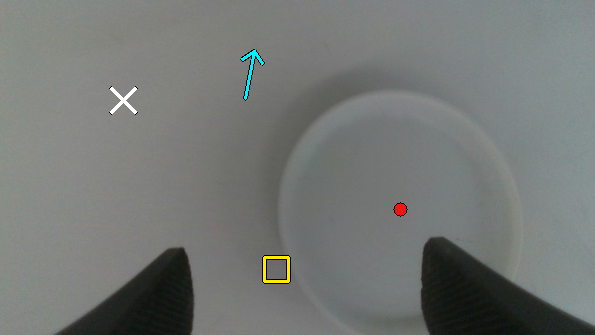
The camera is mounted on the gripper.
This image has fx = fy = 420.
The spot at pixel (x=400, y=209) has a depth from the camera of 33.9 cm.
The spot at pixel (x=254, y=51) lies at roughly 35.5 cm from the camera.
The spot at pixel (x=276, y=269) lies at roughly 31.7 cm from the camera.
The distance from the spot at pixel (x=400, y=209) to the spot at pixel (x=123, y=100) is 23.4 cm.
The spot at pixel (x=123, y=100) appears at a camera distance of 32.7 cm.
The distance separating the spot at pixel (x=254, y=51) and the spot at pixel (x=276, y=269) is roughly 18.0 cm.
